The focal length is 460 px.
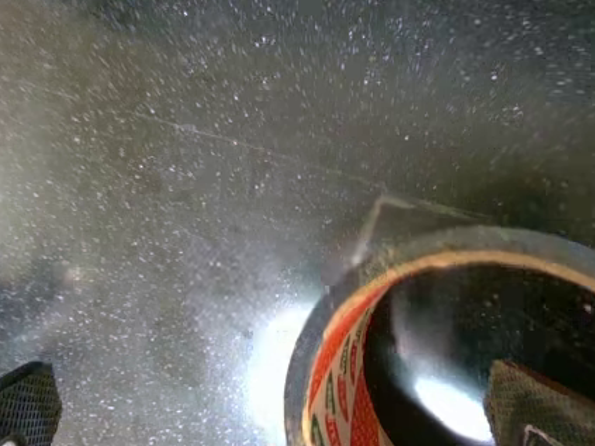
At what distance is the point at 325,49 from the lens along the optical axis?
162 millimetres

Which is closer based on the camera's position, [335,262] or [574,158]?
[574,158]

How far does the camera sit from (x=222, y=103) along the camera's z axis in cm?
17.8

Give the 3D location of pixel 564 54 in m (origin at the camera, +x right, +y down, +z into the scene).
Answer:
(0.074, -0.047, 0.132)

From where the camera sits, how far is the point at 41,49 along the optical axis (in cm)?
22.5

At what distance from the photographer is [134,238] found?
0.636ft

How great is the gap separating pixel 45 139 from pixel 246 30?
118mm

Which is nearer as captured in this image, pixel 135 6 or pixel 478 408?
pixel 478 408

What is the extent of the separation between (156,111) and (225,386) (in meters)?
0.115

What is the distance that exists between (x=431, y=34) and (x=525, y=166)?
0.051 meters

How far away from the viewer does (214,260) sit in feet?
0.579

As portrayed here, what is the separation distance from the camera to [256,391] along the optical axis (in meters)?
0.166

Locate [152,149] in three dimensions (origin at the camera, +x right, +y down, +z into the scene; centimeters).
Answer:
(-6.1, -3.1, 19.2)

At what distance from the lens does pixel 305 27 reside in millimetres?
166

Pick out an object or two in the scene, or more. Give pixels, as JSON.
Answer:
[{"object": "tape roll", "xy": [415, 268]}]

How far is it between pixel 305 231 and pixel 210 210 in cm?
4.1

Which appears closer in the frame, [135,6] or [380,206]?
[380,206]

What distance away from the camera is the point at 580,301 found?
12.4cm
